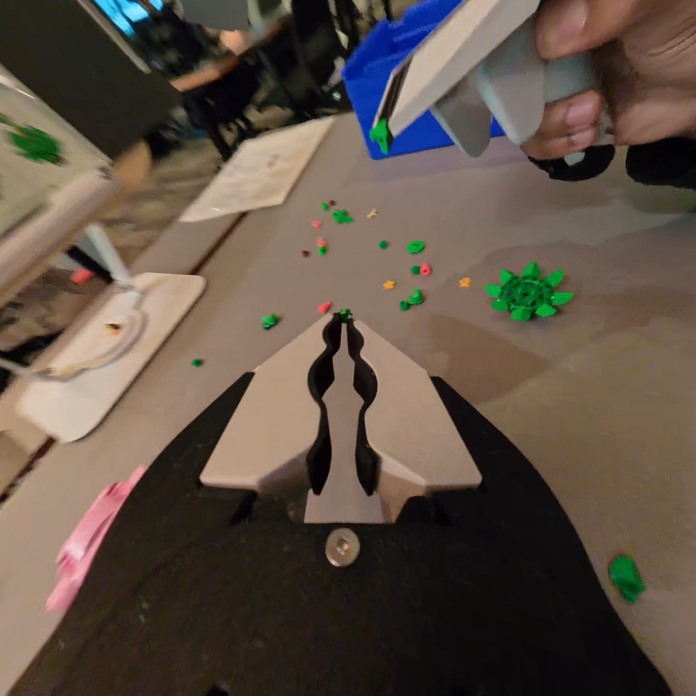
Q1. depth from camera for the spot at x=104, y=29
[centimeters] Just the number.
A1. 27.1

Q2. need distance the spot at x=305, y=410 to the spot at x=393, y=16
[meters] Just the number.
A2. 5.765

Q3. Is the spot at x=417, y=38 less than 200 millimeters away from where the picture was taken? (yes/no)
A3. no

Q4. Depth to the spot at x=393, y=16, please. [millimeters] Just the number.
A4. 3816

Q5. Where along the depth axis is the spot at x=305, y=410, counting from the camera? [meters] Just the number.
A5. 0.082

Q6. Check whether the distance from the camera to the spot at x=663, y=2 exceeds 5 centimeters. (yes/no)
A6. yes

